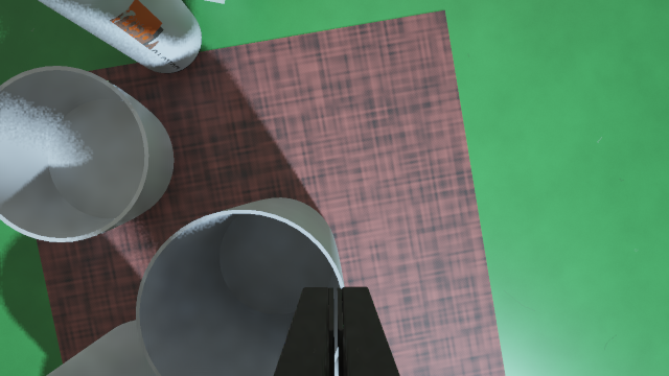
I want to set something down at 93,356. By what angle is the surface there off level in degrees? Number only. 90
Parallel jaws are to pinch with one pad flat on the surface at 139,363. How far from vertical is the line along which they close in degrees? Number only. 90
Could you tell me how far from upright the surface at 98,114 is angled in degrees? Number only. 90
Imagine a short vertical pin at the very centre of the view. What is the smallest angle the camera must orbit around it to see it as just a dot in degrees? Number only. 2
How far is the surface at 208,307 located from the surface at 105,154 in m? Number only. 0.144
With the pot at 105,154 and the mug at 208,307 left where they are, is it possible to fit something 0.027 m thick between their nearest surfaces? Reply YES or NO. YES.
